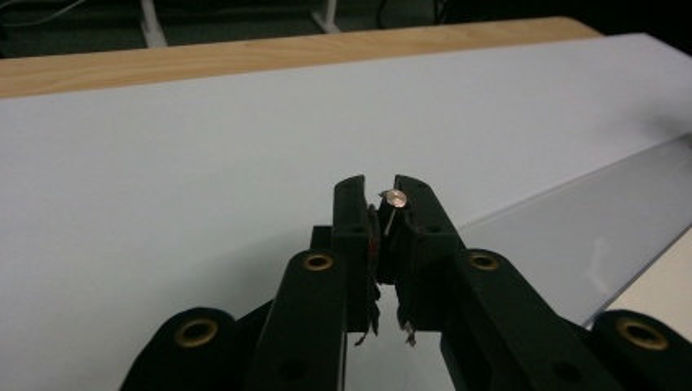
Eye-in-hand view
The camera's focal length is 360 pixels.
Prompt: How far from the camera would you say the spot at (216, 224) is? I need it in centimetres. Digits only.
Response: 15.1

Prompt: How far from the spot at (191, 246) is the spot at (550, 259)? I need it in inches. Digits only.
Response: 6.5

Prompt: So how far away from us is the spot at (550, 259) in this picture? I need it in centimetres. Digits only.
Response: 17.1

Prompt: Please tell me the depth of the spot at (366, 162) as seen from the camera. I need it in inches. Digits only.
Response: 7.6

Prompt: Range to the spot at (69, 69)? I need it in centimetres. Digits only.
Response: 22.7

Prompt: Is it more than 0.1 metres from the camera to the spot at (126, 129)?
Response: yes

